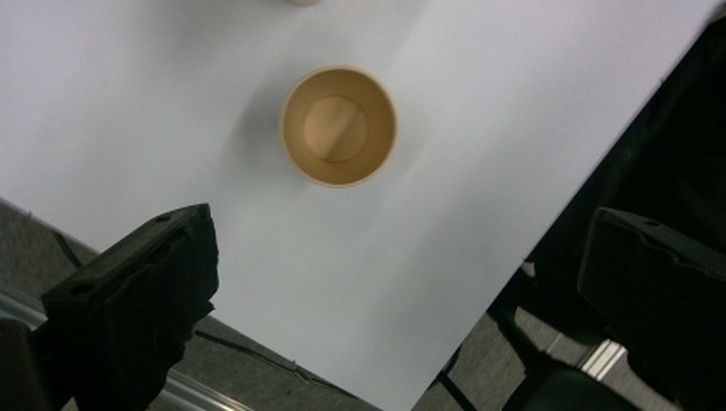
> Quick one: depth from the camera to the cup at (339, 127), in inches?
12.0 inches
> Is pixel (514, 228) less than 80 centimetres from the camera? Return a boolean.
true
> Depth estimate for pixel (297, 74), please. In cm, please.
29.5 centimetres
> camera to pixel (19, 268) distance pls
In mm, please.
915 millimetres
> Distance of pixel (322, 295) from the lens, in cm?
33.5 centimetres
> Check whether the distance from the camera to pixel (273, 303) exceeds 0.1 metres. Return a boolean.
true
